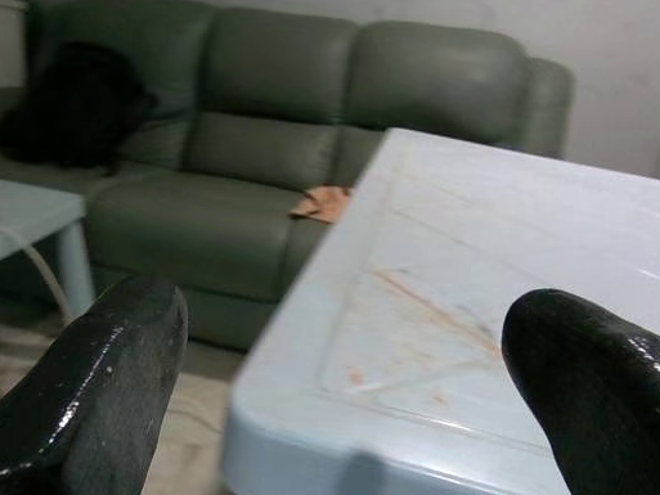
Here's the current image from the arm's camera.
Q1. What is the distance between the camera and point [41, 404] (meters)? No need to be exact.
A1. Looks like 0.06 meters.

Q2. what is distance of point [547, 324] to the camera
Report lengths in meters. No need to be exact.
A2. About 0.09 meters from the camera.

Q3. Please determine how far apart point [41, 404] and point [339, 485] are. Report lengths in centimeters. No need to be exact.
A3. roughly 17 centimeters

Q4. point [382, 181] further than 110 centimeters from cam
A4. no

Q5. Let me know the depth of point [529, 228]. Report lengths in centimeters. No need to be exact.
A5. Somewhere near 51 centimeters.

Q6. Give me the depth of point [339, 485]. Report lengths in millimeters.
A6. Roughly 207 millimeters from the viewpoint.

